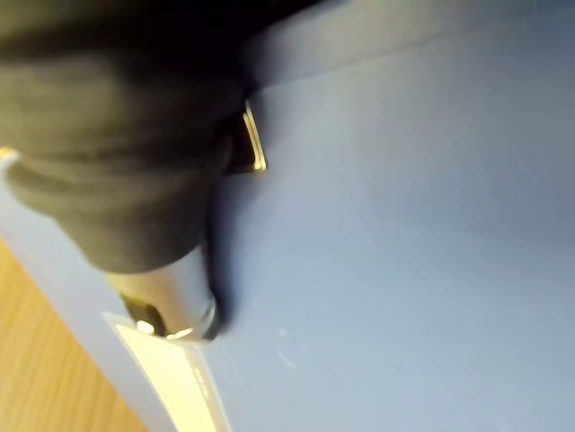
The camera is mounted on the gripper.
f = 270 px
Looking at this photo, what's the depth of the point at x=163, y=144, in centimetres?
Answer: 6.1 cm
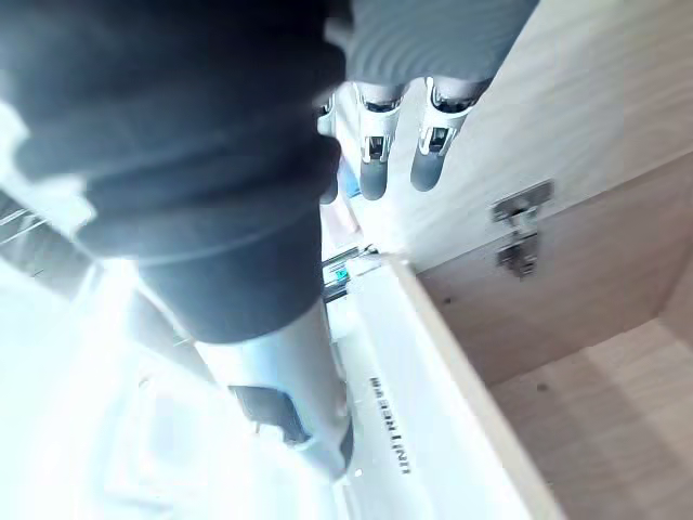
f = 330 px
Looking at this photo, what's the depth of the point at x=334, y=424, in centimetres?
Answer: 8.3 cm
